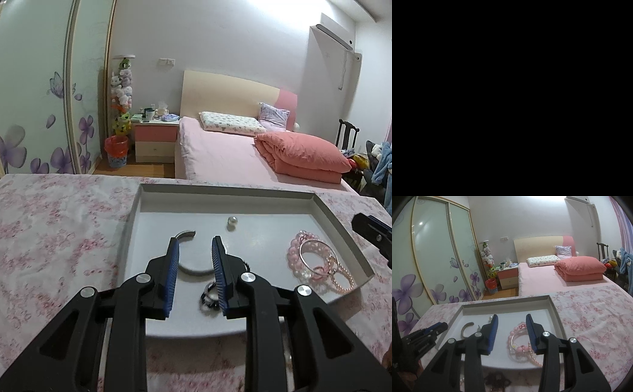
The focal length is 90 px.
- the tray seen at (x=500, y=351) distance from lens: 17.8 cm
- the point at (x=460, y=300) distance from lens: 131.7 cm
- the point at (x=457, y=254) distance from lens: 123.7 cm
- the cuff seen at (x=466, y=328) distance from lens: 25.6 cm
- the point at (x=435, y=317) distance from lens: 34.4 cm
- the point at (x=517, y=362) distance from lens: 15.0 cm
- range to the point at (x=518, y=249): 188.4 cm
